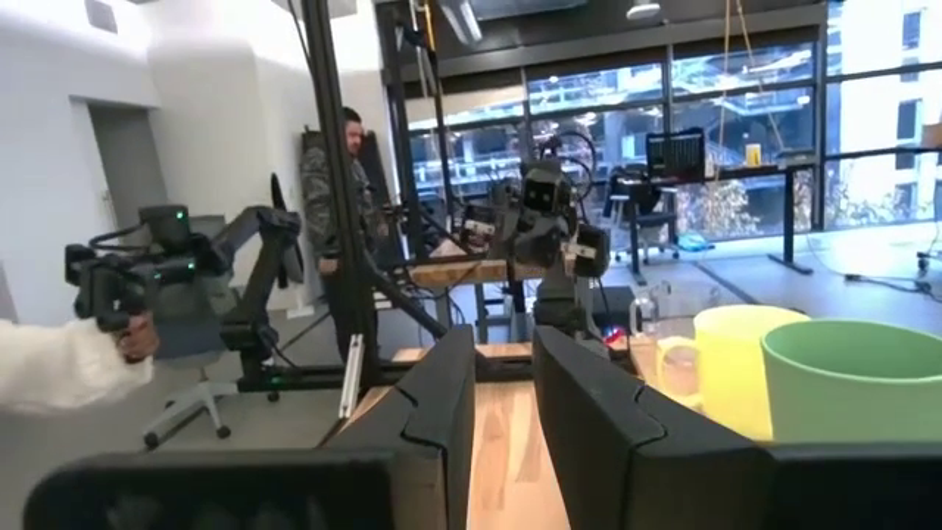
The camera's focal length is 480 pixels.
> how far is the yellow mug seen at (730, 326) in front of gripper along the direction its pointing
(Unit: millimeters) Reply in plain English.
247 millimetres along the approach axis.
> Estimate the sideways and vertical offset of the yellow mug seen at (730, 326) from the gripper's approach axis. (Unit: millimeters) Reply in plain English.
The gripper should go 201 millimetres to the right and 128 millimetres down.
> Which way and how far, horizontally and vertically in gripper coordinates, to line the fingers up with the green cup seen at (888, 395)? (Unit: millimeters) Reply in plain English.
To center the green cup seen at (888, 395) on the tool axis, the gripper moves 181 millimetres to the right and 77 millimetres down.
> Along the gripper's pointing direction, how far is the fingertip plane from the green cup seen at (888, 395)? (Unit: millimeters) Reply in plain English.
Close to 86 millimetres.
